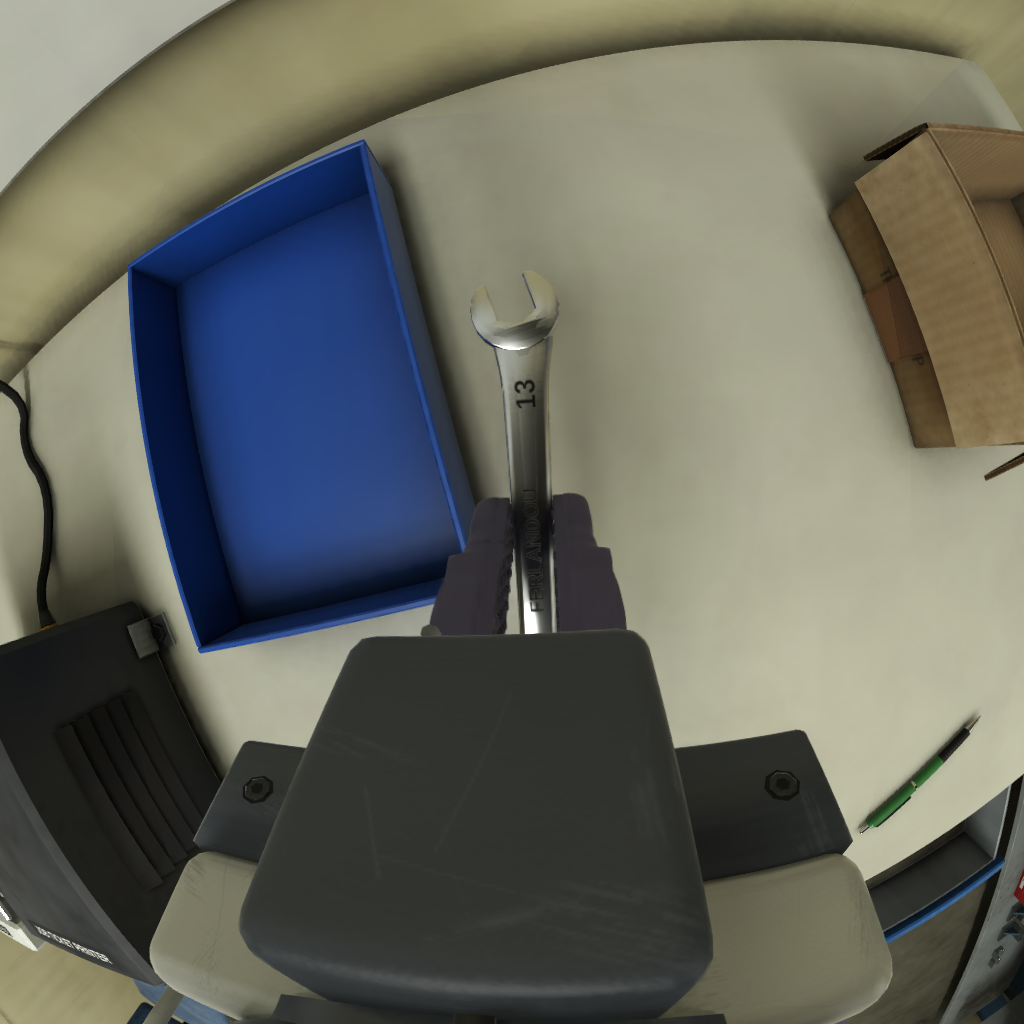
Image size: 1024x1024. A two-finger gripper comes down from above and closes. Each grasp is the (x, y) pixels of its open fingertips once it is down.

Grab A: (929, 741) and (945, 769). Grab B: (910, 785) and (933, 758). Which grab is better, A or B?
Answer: A

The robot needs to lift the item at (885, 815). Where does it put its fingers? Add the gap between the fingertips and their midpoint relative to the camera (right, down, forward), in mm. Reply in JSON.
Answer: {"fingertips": [[916, 755], [924, 789]], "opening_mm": 47, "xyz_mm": [333, 213, 280]}

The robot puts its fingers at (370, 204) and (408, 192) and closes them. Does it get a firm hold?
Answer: No

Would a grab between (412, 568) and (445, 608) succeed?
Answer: Yes

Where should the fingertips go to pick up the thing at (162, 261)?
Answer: [[398, 356], [446, 341]]

